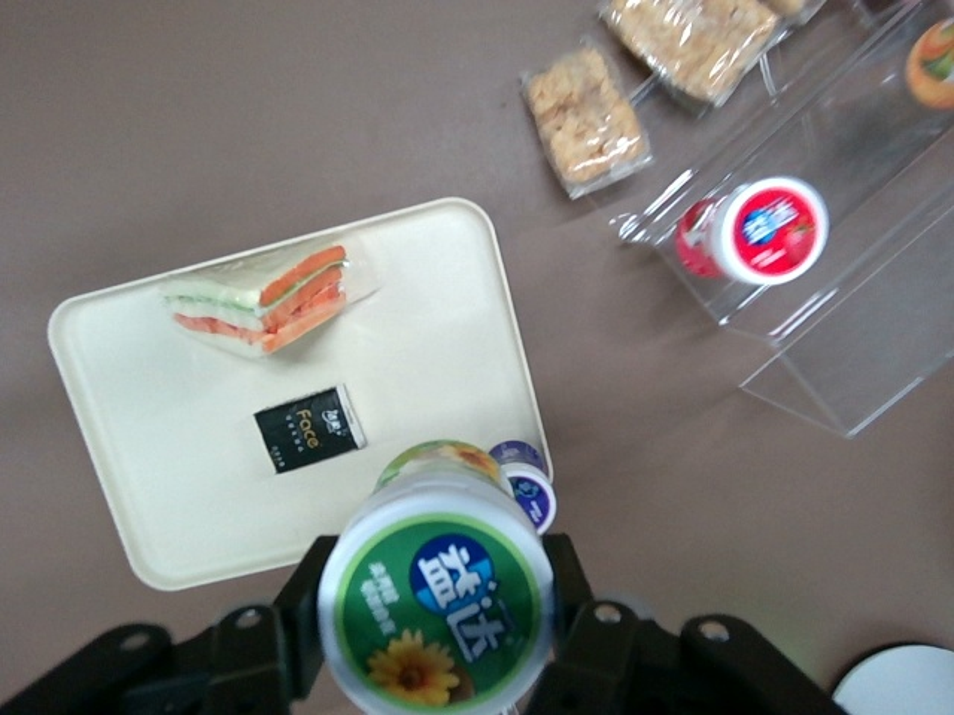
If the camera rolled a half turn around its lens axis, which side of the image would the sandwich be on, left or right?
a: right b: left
a: right
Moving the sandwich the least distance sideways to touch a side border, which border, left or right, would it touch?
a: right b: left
b: left
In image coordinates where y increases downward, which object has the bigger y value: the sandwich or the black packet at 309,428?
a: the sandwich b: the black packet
b: the black packet
